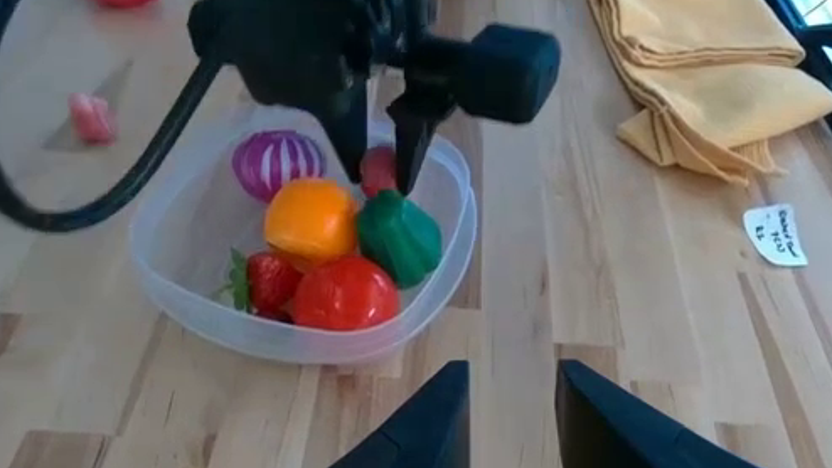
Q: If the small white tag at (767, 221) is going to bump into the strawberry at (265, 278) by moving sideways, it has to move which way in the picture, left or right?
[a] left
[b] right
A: a
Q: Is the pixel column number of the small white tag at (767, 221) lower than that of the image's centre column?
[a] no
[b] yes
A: a
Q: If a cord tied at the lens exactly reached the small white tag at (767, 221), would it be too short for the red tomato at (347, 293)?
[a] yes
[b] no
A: b
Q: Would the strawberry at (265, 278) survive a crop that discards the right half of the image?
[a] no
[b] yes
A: b
